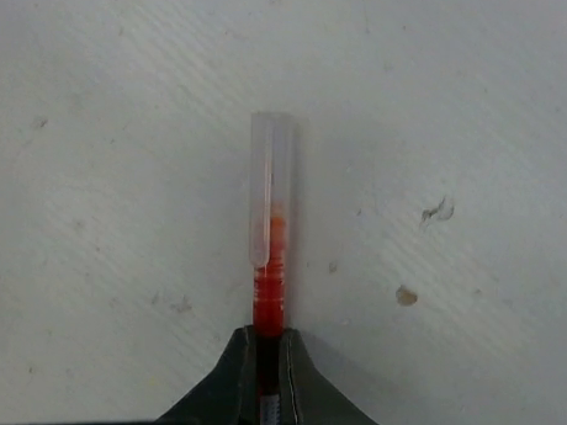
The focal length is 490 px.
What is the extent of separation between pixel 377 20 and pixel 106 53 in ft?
0.270

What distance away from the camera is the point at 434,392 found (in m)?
0.147

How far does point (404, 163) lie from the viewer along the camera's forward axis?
14.5cm

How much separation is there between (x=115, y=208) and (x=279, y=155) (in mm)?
54

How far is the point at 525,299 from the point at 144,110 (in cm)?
12.9

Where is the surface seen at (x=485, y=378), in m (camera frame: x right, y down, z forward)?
(0.062, 0.051, 0.146)

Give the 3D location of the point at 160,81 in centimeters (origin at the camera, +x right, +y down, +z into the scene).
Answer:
(-3.8, -4.0, 15.0)

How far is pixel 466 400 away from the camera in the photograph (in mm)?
146

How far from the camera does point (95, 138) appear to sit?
0.499 ft

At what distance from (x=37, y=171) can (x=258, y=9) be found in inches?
3.37

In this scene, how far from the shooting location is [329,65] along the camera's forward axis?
146mm

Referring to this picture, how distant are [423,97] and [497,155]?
0.027 meters

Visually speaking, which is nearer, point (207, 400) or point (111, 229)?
point (207, 400)

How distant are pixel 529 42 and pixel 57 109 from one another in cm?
14.2

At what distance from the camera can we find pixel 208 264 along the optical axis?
0.151 metres

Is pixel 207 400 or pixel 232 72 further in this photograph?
pixel 232 72

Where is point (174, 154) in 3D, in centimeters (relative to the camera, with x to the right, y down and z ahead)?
(-3.4, -1.8, 15.0)

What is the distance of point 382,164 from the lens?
0.146 meters

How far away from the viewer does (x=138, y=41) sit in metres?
0.150

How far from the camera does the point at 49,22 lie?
0.499ft
